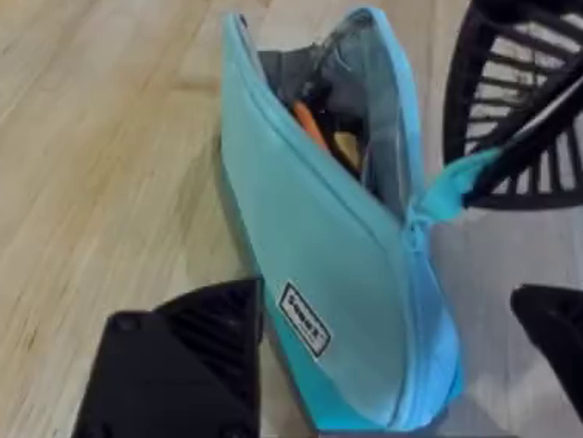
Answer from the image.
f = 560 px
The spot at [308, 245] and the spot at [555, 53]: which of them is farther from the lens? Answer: spot at [308, 245]
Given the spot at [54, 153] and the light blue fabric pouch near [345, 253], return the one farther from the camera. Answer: spot at [54, 153]
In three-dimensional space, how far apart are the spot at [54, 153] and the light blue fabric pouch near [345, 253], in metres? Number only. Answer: 0.215
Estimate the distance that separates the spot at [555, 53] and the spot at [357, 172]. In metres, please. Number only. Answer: 0.154
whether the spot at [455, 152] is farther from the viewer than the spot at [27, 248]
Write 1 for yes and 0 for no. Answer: 0
